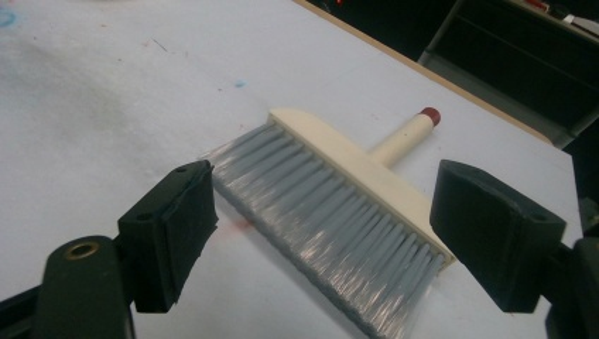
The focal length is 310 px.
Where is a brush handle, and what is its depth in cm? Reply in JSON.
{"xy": [390, 151], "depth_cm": 24.8}
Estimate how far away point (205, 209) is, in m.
0.09
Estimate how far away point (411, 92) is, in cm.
38.8
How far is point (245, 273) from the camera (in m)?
0.16
